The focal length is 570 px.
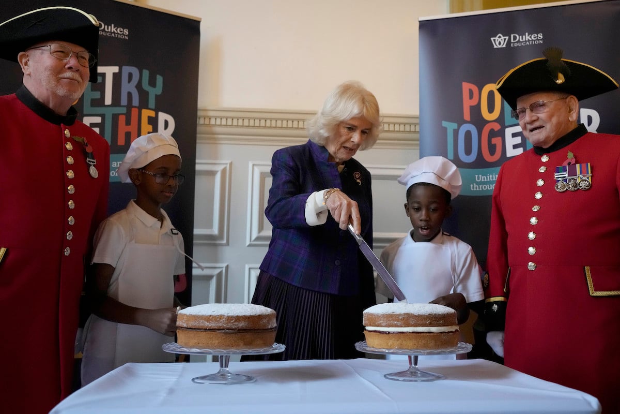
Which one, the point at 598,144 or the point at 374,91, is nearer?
the point at 598,144

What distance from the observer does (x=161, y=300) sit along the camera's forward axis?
2373mm

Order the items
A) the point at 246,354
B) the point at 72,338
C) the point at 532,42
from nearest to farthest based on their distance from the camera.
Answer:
the point at 246,354 → the point at 72,338 → the point at 532,42

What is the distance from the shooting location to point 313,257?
2299 mm

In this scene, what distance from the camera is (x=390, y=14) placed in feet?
12.0

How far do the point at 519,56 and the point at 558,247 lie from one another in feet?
4.74

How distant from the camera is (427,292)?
2.52m

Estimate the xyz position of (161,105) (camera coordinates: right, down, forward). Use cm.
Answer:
(-84, -57, 321)

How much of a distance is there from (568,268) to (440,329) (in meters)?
0.89

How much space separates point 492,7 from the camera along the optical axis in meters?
3.72

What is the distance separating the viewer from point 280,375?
147cm

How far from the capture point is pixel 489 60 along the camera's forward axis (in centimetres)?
324

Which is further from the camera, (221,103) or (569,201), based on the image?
(221,103)

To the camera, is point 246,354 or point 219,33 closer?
point 246,354

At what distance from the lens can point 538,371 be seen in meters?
2.12

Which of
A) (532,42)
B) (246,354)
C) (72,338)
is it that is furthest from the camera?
(532,42)

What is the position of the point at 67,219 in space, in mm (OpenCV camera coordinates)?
(-865, 43, 2043)

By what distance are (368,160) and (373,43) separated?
0.76 meters

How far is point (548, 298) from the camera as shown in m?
2.14

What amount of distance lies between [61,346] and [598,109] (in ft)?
8.98

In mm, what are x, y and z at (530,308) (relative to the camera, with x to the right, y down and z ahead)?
(841, 387, 2176)

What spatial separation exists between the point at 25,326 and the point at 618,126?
112 inches

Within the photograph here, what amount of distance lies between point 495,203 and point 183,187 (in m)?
1.65
